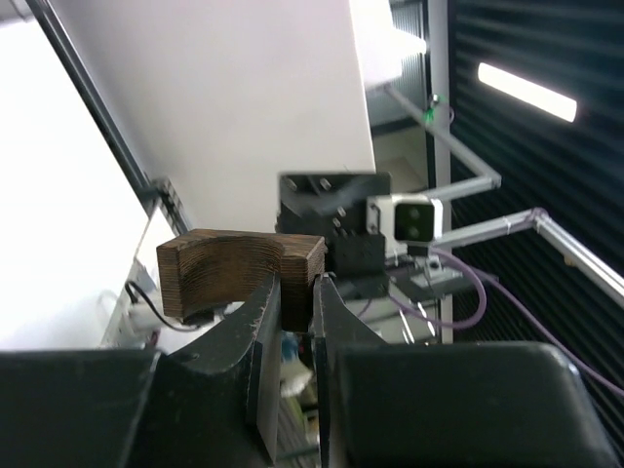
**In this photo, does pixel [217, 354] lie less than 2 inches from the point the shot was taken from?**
Nope

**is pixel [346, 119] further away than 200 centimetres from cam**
Nope

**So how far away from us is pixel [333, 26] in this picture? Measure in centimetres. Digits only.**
86.0

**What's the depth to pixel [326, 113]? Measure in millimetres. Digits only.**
957

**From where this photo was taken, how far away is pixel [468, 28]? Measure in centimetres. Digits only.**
354.6

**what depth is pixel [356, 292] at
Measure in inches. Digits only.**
13.3

